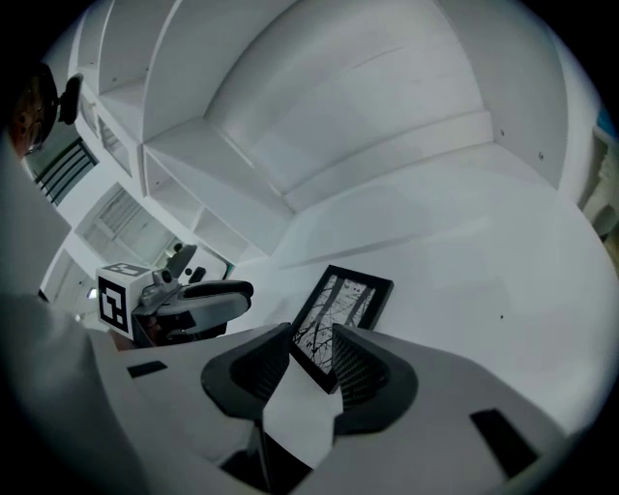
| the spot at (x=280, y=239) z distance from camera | 20.1 inches |
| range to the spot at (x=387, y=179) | 13.3 inches |
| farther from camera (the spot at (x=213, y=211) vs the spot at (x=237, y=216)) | The spot at (x=237, y=216) |
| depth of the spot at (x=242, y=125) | 14.2 inches |
